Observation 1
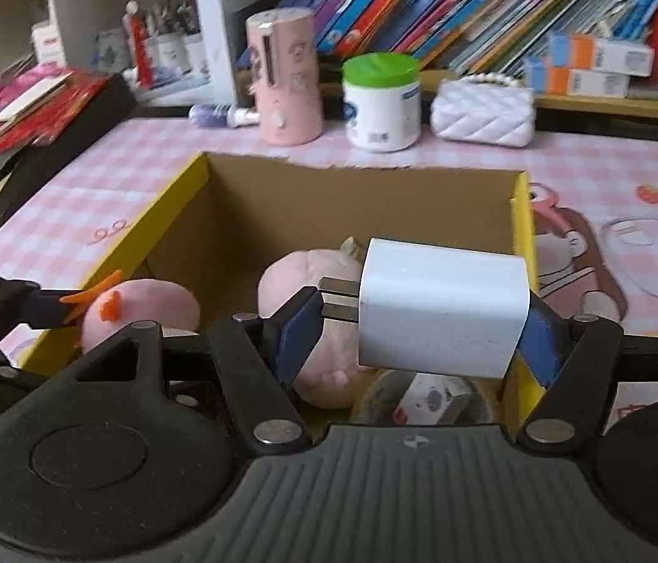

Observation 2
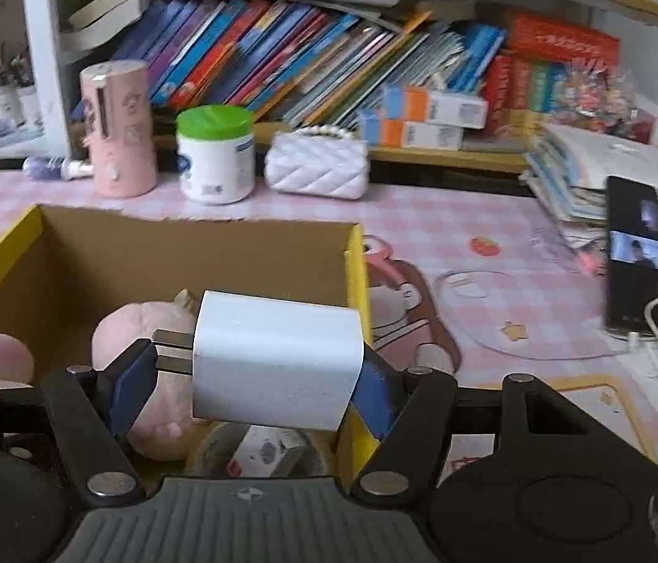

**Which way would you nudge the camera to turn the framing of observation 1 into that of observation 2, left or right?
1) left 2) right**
2

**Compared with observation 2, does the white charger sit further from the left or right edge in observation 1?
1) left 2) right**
1

